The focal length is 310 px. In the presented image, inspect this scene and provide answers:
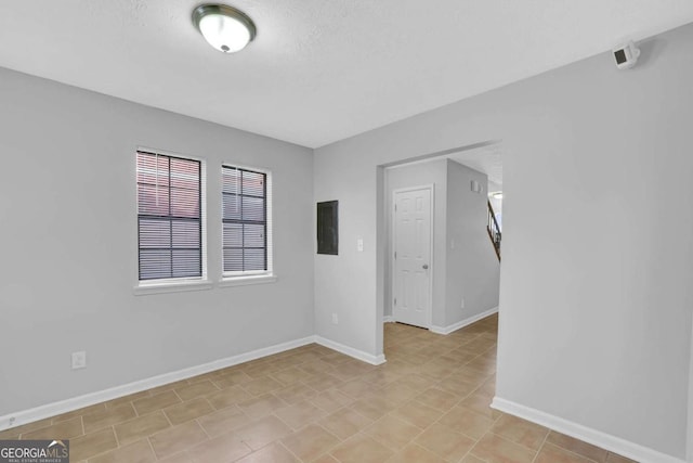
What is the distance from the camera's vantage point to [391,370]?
10.9ft

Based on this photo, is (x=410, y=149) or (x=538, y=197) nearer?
(x=538, y=197)

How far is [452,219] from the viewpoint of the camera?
4703mm

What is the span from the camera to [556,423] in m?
2.25

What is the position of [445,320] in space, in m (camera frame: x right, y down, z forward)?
(1.45, 1.30, 4.58)

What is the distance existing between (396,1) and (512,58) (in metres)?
1.01

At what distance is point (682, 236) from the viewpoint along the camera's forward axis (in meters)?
1.82

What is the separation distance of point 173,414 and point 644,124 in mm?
3862

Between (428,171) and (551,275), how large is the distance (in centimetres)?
281

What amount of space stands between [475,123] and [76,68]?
122 inches

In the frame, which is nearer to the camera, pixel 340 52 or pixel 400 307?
pixel 340 52

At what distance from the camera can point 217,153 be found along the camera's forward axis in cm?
335

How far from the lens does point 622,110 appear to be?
2.01 metres

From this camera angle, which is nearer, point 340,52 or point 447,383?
point 340,52

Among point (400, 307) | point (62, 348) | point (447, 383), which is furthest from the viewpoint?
point (400, 307)

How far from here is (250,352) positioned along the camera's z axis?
11.8ft

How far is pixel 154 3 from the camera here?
1.60 metres

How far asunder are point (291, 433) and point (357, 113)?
9.05 ft

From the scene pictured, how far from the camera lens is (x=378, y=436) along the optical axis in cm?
221

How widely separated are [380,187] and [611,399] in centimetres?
257

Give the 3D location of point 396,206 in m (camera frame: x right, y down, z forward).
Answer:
(0.84, -0.42, 5.25)

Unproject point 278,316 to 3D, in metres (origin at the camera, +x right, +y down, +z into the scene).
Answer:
(-0.83, 1.04, 3.85)

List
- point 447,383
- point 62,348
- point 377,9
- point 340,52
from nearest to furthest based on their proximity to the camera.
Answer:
1. point 377,9
2. point 340,52
3. point 62,348
4. point 447,383
